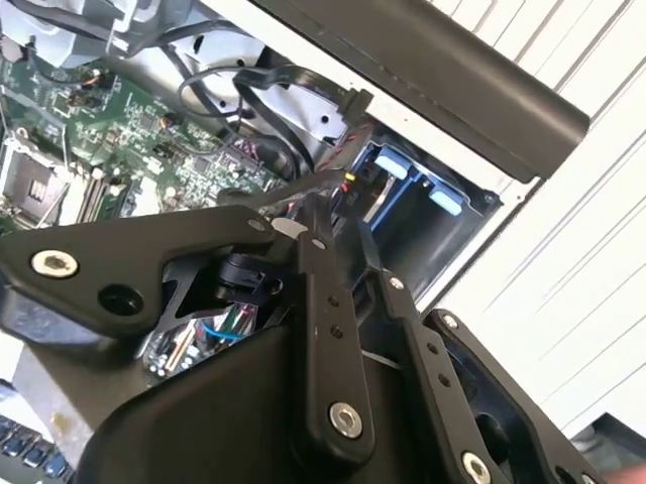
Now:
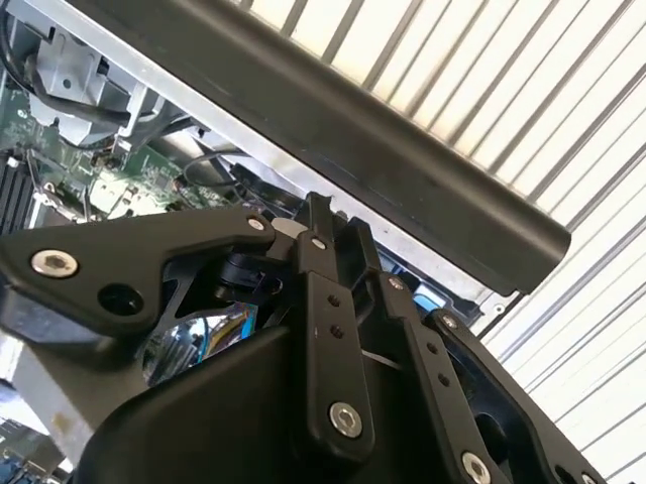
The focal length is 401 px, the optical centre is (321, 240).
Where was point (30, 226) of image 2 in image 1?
[3, 180]
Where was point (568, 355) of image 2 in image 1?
[559, 285]
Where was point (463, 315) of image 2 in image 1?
[479, 213]
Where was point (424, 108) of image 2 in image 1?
hidden
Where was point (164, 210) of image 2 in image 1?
[151, 153]
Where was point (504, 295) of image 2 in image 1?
[524, 182]
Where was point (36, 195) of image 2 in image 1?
[8, 141]
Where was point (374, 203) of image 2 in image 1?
[396, 90]
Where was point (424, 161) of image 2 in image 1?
[446, 42]
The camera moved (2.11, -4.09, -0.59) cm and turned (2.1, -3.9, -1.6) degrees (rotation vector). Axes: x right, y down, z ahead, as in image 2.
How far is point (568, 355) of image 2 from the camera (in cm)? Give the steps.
Same point in image 1: (559, 285)
Lens distortion: small
Without the rotation = (559, 285) rotated by (-2.1, 3.9, 1.6) degrees = (597, 310)
Shift in y = 310 - 355 = -45 px
Pixels from centre = 310 - 240 = 70 px
Depth = (focal length * move down - pixels from centre * move ahead) / shift = (401 * (-4.09) - 70 * (-0.59)) / (-45) = (-1640.09 - (-41.3)) / (-45) = -1598.79 / (-45) = 35.5 cm
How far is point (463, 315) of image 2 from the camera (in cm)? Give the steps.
Same point in image 1: (479, 213)
Lens distortion: small
Without the rotation = (479, 213) rotated by (-2.1, 3.9, 1.6) degrees = (512, 232)
Shift in y = 232 - 315 = -83 px
Pixels from centre = 232 - 240 = -8 px
Depth = (focal length * move down - pixels from centre * move ahead) / shift = (401 * (-4.09) - (-8) * (-0.59)) / (-83) = (-1640.09 - 4.72) / (-83) = -1644.81 / (-83) = 19.8 cm
